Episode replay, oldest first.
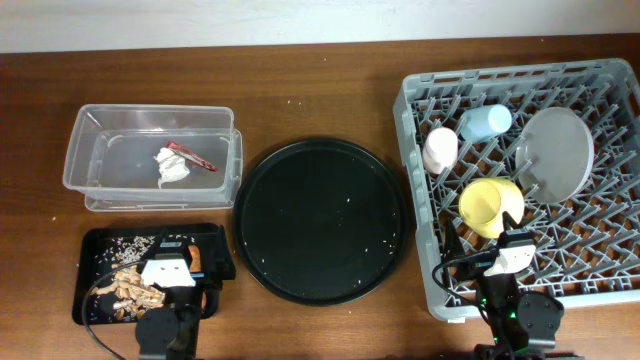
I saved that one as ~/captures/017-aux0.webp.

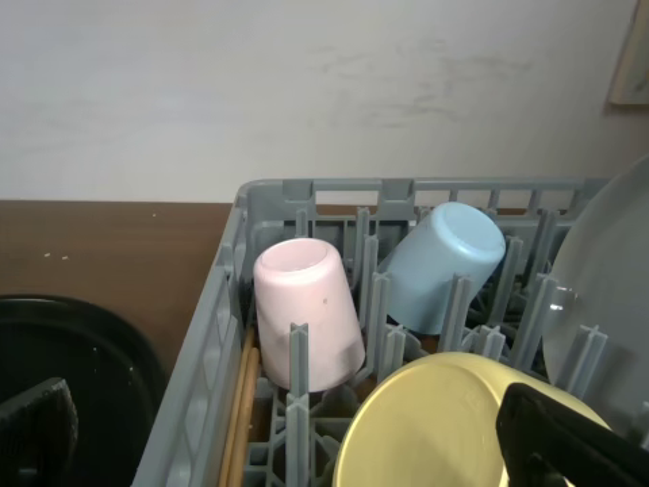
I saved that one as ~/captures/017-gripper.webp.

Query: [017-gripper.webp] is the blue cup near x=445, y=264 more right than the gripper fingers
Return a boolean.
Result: True
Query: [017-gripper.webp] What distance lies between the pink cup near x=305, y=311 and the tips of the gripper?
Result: Straight-line range from the fingertips to the pink cup near x=305, y=311: 7.0 inches.
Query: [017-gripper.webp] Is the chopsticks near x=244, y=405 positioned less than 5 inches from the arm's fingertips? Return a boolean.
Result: False
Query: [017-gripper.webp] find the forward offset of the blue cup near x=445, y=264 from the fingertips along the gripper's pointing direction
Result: The forward offset of the blue cup near x=445, y=264 from the gripper's fingertips along the gripper's pointing direction is 7.8 inches.
